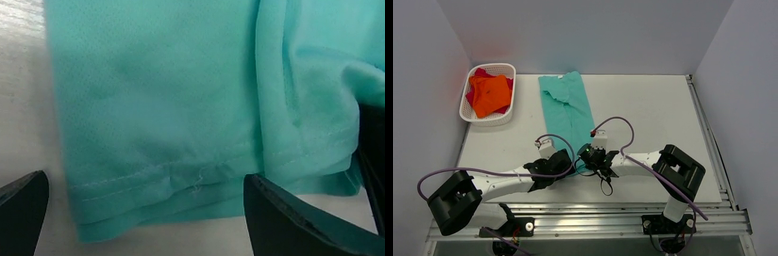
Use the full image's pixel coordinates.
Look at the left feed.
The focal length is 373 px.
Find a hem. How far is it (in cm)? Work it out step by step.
Pixel: (131, 200)
Opposite edges: (73, 217), (350, 162)
Size in the image = sqrt((350 - 73)^2 + (217 - 162)^2) = 282 px
Real size: about 13.4 cm
Distance = focal length * real size / size in the image = 373 * 13.4 / 282 = 17.7 cm
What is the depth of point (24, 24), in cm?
13.8
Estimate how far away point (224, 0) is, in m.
0.16
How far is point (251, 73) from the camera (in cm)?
16.7
